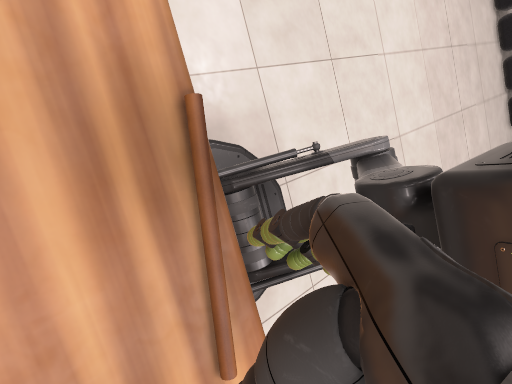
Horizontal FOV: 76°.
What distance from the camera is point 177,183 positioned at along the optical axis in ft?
0.944

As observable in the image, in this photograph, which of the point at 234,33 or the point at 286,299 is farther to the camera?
the point at 286,299

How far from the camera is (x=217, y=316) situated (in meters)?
0.294

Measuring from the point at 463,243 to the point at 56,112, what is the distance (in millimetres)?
390

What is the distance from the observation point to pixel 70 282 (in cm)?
23.6

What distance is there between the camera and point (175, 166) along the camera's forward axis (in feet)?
0.941

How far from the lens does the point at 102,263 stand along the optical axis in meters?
0.249

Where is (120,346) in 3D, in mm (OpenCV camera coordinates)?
(-106, 121, 255)

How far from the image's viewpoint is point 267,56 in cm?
137.7

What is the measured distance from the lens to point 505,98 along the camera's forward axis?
10.646 ft

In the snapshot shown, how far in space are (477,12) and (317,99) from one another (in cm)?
237.6

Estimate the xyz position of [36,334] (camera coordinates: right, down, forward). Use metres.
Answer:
(-0.150, 0.098, 0.223)

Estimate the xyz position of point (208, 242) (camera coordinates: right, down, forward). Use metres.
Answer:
(-0.042, 0.045, 0.290)

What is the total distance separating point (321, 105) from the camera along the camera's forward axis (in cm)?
157.6

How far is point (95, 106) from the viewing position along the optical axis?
249 mm

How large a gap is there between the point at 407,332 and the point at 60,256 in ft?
0.776

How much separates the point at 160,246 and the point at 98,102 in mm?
125

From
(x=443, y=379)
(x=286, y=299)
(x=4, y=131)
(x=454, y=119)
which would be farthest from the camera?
(x=454, y=119)

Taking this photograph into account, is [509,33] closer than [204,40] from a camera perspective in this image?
No

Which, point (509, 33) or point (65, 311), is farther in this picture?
point (509, 33)

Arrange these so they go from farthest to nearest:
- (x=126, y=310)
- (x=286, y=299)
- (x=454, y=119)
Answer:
(x=454, y=119)
(x=286, y=299)
(x=126, y=310)

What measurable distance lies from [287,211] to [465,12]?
338.7cm

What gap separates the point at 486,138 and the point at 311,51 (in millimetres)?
2254
